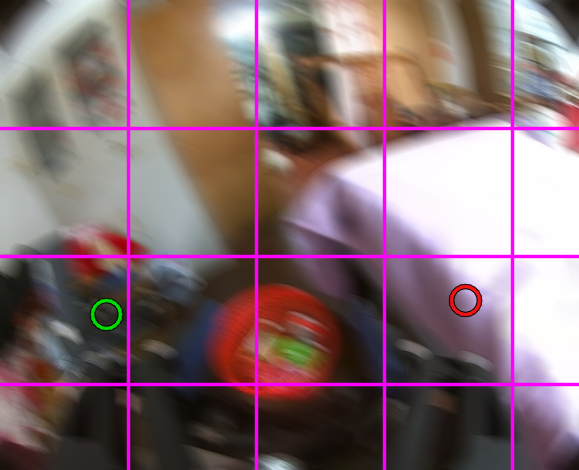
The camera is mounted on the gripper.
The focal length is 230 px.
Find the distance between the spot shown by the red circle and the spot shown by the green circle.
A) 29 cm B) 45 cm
A)
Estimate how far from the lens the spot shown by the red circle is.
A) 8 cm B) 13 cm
B)
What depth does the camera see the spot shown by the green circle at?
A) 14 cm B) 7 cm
A)
